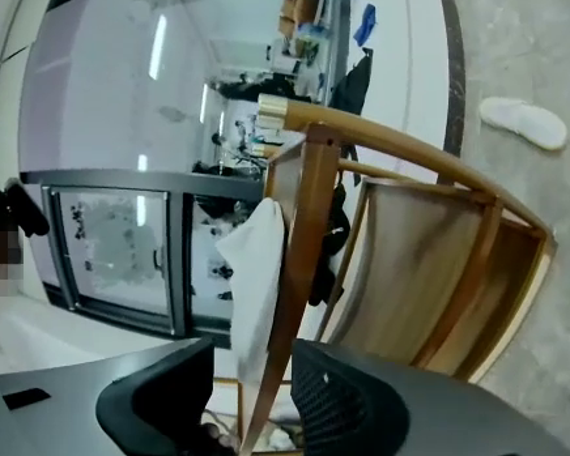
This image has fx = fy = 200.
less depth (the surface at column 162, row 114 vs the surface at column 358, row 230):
The surface at column 358, row 230
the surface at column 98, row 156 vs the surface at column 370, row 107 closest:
The surface at column 370, row 107
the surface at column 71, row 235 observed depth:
0.72 m
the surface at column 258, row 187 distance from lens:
0.77 m
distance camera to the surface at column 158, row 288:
0.91 m
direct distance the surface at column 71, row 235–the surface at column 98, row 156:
0.57 m
